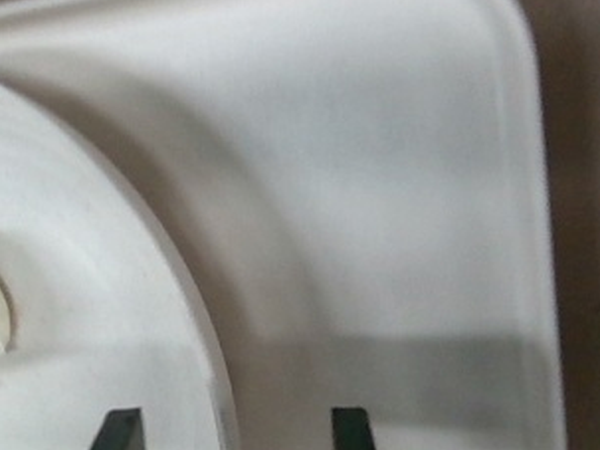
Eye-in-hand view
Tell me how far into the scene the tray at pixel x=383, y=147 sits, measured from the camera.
Approximately 173 mm
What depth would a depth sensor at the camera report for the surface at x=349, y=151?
Approximately 177 mm
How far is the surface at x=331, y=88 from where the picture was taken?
Approximately 176 mm
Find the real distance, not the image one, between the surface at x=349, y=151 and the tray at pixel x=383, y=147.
Approximately 8 mm
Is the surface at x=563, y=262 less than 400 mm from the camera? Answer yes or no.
Yes
